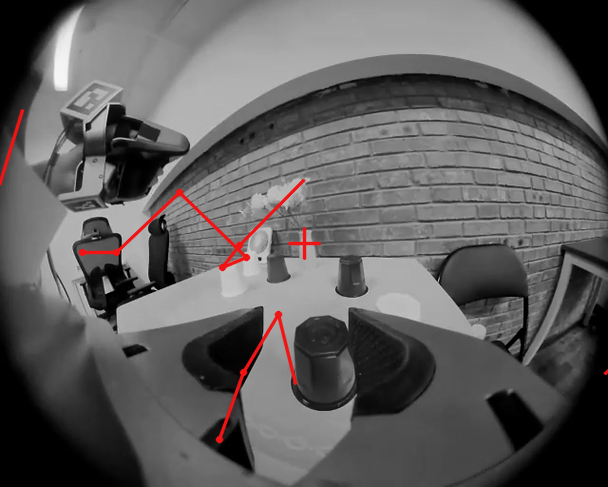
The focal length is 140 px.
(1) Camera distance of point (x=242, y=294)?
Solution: The camera's distance to point (x=242, y=294) comes out to 34.0 cm.
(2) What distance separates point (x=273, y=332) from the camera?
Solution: In camera coordinates, point (x=273, y=332) has a depth of 21.0 cm.
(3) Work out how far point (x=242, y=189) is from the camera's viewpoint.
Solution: The z-distance from the camera to point (x=242, y=189) is 67.9 cm.
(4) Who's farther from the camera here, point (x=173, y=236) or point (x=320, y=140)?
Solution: Looking at point (x=173, y=236) and point (x=320, y=140), the one further back is point (x=173, y=236).
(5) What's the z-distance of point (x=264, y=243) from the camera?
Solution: Point (x=264, y=243) appears at a camera distance of 61.7 cm.
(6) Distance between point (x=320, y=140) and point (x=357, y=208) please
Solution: The segment joining point (x=320, y=140) and point (x=357, y=208) has a length of 29.8 cm.
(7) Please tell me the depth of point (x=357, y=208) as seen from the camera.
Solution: Point (x=357, y=208) lies at roughly 48.2 cm from the camera.
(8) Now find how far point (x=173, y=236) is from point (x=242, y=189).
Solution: A straight line from point (x=242, y=189) to point (x=173, y=236) would be 119.1 cm long.
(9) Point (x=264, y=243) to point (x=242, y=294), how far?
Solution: The segment joining point (x=264, y=243) and point (x=242, y=294) has a length of 30.7 cm.
